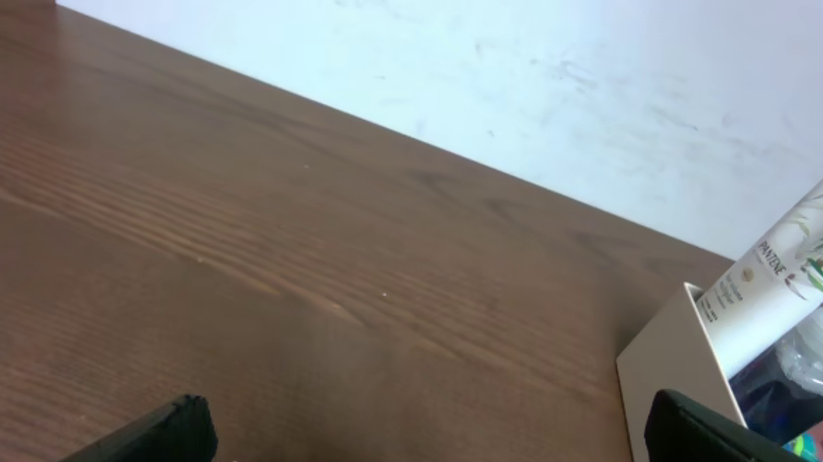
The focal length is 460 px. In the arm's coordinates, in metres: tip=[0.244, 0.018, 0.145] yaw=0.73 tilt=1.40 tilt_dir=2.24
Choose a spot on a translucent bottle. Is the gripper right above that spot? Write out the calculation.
Translucent bottle: at (799, 382)
Going straight down, the gripper lands: below the image
Gap right in the image ≈ 0.263 m
Gap up in the image ≈ 0.117 m
Image right, in the arm's axes = (cos(yaw), sin(yaw)) = (cos(0.73), sin(0.73)) = (0.745, 0.667)
Image up, in the arm's axes = (-sin(yaw), cos(yaw)) = (-0.667, 0.745)
Move = gap right * image right + gap up * image up = 0.263 * (0.745, 0.667) + 0.117 * (-0.667, 0.745) = (0.118, 0.263) m
New position = tip + move = (0.244, 0.018) + (0.118, 0.263) = (0.362, 0.281) m
Length of the move = sqrt(0.118^2 + 0.263^2) = 0.288 m
Lined up (within 0.02 m)? 0.288 >= 0.02, so no
